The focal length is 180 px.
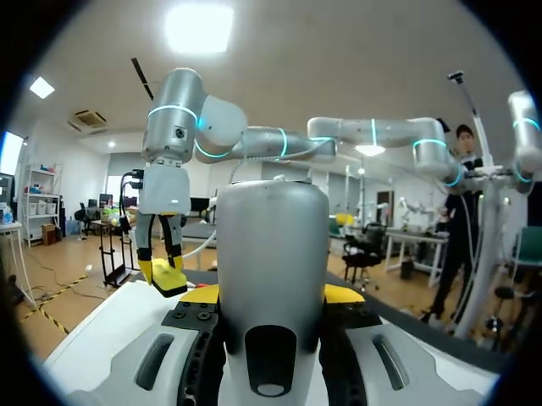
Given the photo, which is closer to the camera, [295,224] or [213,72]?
[295,224]

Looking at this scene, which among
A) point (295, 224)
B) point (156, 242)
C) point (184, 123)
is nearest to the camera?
point (295, 224)

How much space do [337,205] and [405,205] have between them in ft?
8.369

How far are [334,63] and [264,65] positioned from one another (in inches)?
31.78

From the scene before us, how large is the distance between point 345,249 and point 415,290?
4.234 feet

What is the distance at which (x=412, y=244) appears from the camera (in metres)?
3.189

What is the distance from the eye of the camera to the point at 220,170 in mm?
4662

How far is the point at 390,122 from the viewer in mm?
440

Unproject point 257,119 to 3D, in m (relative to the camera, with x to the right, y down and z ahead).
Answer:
(-0.320, -1.648, 3.001)

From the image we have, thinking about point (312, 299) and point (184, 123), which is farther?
point (184, 123)

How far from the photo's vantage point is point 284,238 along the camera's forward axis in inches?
2.73

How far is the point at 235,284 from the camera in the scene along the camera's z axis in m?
0.071

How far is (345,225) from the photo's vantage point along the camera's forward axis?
168.86 inches

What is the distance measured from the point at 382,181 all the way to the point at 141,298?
19.170ft

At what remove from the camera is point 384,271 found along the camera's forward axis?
2.737m

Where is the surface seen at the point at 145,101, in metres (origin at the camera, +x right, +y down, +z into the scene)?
(-2.121, -1.768, 1.942)

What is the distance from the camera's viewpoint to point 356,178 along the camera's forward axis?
16.849ft

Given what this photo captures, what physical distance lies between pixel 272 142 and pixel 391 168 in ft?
17.620

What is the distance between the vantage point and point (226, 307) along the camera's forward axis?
75mm

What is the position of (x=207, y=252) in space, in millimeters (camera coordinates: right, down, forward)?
(-1398, 901, 3472)

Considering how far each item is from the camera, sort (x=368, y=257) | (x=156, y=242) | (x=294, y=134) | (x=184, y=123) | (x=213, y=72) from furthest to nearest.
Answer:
(x=156, y=242) > (x=368, y=257) > (x=213, y=72) > (x=294, y=134) > (x=184, y=123)

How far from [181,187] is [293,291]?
25.1 centimetres

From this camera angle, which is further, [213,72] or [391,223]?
[391,223]
